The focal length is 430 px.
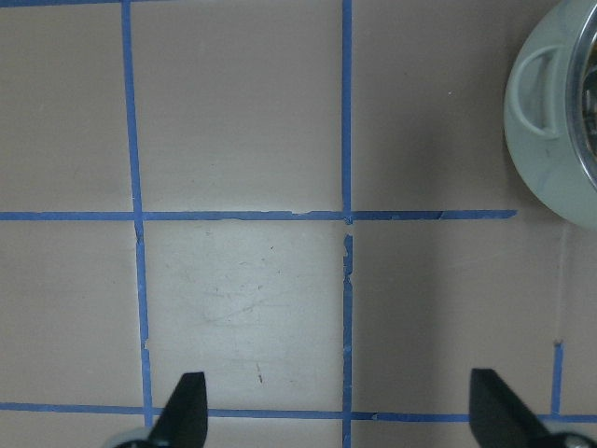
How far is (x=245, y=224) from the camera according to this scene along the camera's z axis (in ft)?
1.595

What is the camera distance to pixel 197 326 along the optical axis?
0.504 metres

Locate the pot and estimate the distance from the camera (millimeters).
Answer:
(549,120), 343 millimeters

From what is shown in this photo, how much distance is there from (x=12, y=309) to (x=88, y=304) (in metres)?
0.094

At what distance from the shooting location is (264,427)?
51.6 centimetres

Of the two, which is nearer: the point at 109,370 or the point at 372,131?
the point at 372,131

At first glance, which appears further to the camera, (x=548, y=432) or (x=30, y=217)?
(x=30, y=217)

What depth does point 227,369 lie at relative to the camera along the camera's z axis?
0.509m

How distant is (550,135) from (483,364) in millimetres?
276

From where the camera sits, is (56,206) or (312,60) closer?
(312,60)

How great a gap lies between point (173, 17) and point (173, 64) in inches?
1.93

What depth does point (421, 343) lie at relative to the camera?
49.4 cm

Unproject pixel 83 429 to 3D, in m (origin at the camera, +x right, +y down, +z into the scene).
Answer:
(-0.267, 0.250, 0.529)

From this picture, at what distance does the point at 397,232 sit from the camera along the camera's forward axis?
0.479m

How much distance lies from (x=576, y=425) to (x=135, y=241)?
551 millimetres

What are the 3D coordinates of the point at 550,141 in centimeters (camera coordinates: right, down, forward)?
(20.4, -6.9, 35.3)

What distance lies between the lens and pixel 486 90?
0.455 m

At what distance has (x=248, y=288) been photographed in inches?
19.49
